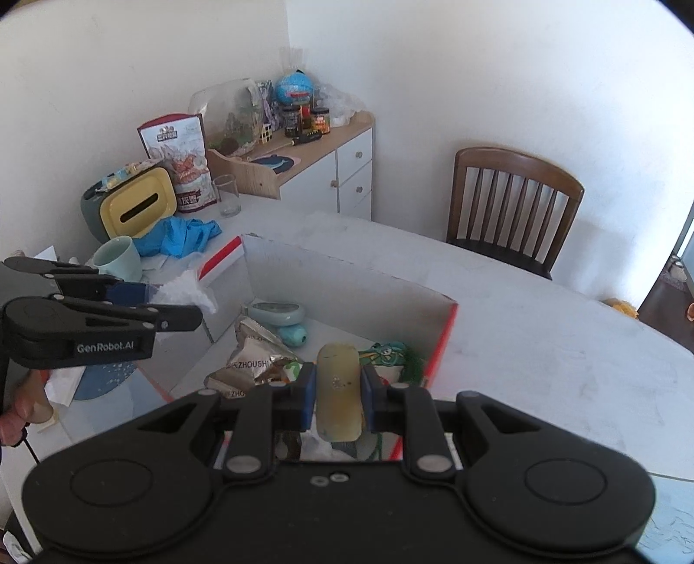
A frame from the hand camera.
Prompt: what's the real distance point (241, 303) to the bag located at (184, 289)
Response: 8.6 inches

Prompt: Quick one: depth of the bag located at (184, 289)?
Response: 8.9 inches

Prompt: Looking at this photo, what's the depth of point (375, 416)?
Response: 3.9 inches

